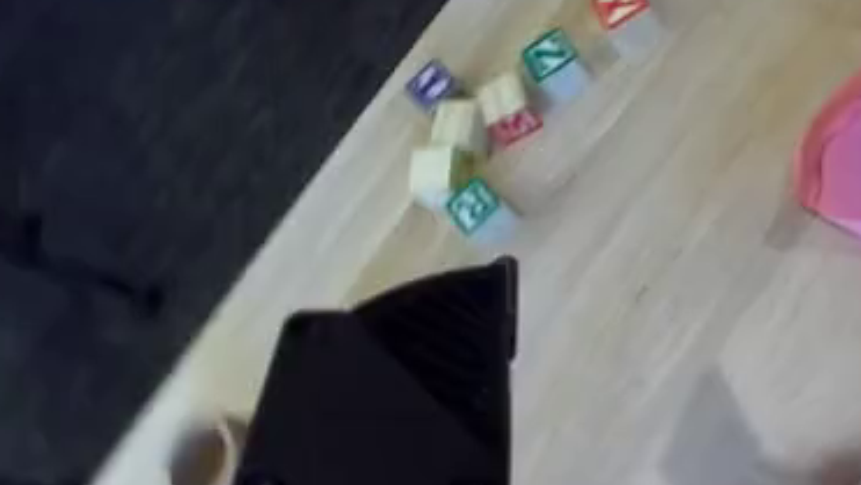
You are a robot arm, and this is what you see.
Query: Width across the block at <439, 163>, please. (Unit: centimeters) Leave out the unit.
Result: 3.8
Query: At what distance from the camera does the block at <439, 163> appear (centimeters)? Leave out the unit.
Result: 54.3
